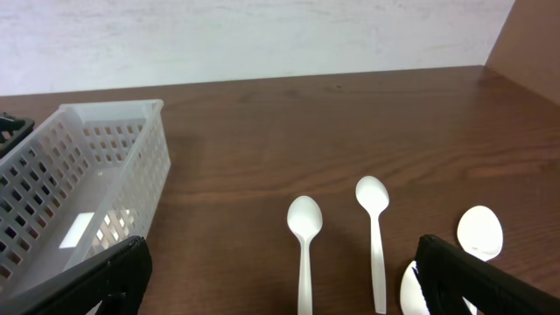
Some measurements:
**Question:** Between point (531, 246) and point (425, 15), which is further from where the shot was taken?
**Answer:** point (425, 15)

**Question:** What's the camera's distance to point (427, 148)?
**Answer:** 0.401m or so.

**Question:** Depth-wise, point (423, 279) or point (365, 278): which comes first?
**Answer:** It's point (423, 279).

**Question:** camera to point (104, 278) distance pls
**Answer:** I'd say 0.074m.

